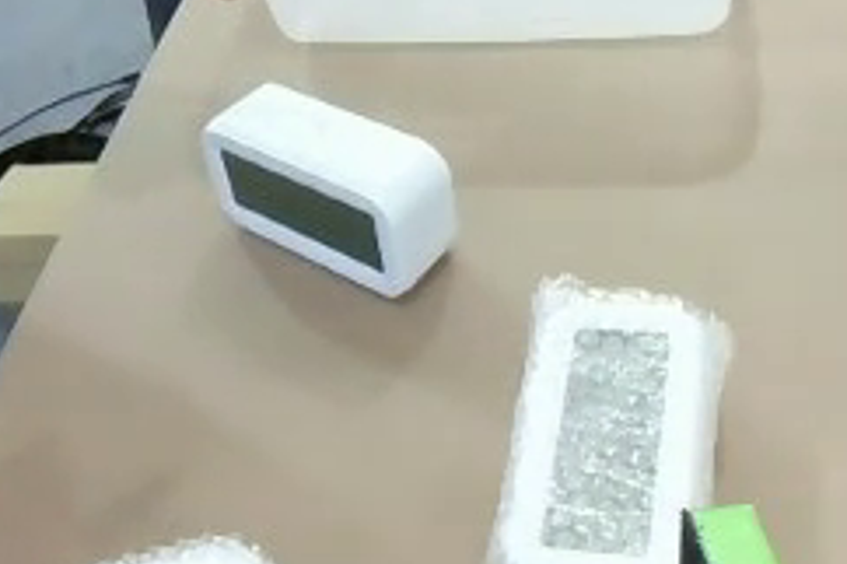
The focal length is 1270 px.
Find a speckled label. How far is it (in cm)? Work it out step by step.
Location: (600, 467)
Endpoints: (556, 435), (661, 445)
Size in pixels = √((661 − 556)² + (445 − 435)²) = 105 px
Real size ≈ 4.2 cm
Distance = focal length × real size / size in pixels = 1270 × 4.2 / 105 = 50.8 cm
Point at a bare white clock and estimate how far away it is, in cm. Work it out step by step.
Location: (334, 183)
Endpoints: (209, 127), (452, 242)
Size in pixels = √((452 − 209)² + (242 − 127)²) = 269 px
Real size ≈ 14.0 cm
Distance = focal length × real size / size in pixels = 1270 × 14.0 / 269 = 66.1 cm
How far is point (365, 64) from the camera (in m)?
0.801
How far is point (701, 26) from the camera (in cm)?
74.4
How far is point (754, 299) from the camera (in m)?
0.594
